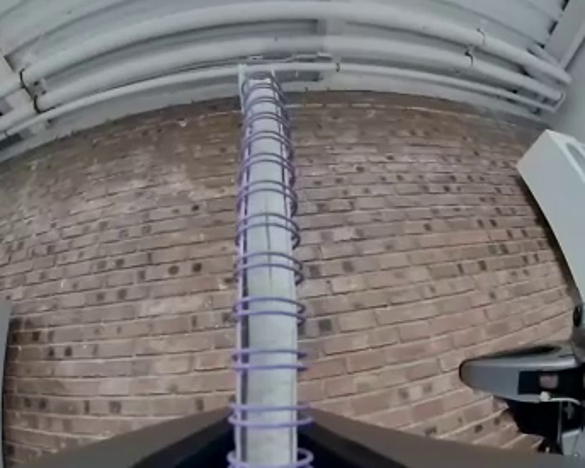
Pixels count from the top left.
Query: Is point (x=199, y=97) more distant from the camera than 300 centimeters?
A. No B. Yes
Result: A.
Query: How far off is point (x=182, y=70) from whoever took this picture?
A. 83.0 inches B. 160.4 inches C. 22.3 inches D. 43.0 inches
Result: D.
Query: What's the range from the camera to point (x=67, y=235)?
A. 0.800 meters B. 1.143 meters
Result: A.
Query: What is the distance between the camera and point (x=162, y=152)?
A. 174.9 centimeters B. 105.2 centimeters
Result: B.
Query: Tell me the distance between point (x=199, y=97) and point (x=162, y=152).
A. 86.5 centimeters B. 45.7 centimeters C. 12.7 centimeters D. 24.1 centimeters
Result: B.
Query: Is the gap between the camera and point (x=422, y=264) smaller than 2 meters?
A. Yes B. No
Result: A.
